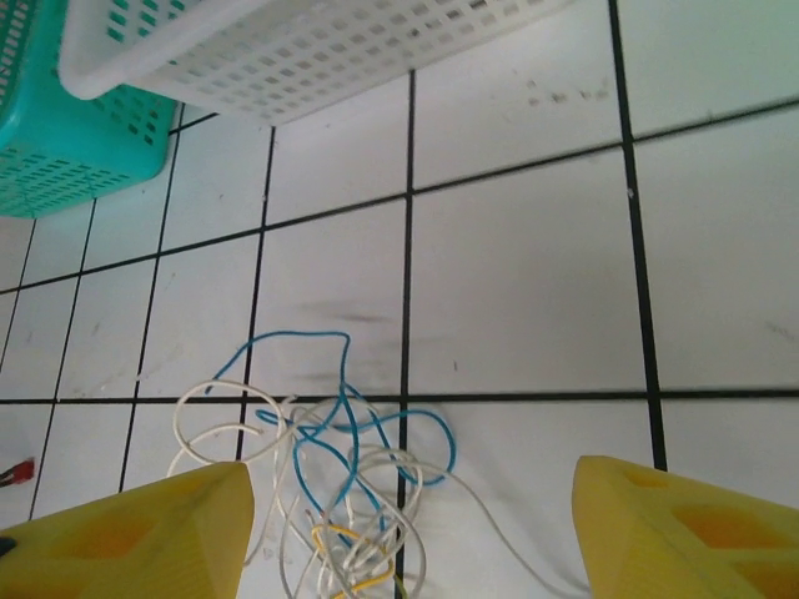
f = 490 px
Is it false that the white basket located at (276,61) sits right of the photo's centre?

yes

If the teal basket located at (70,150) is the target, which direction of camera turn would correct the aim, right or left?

left

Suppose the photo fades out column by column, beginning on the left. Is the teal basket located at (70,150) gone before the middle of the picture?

yes

